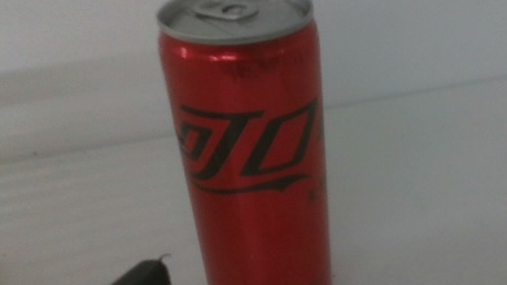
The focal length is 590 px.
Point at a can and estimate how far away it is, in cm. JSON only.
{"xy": [247, 161], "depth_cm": 20.0}
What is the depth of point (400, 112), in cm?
44.2
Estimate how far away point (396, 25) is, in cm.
44.0
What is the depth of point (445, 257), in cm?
30.8
